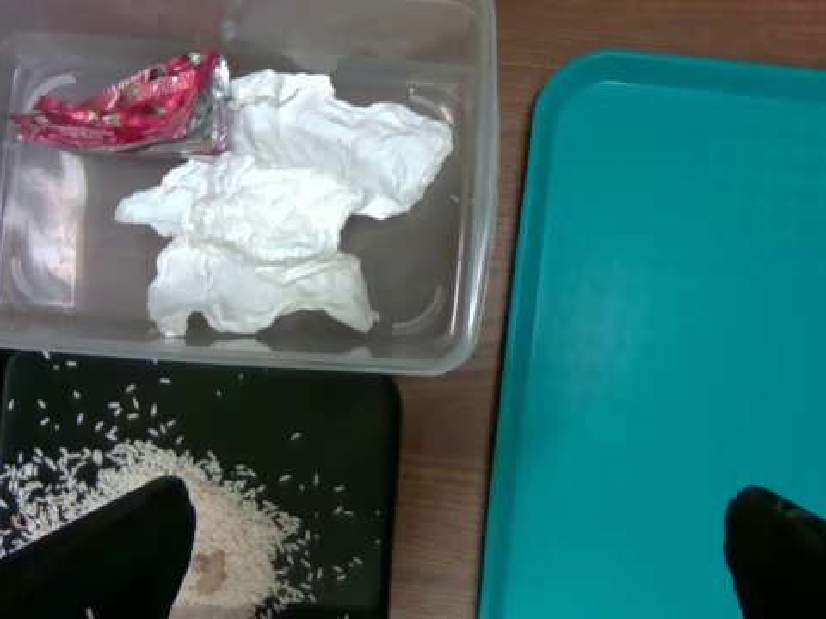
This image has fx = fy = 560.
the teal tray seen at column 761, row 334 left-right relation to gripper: right
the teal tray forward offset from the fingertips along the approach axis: 23.7 cm
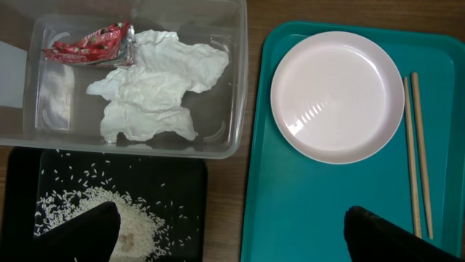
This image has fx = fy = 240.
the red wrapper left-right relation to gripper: left
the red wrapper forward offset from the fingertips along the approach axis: 26.3 cm
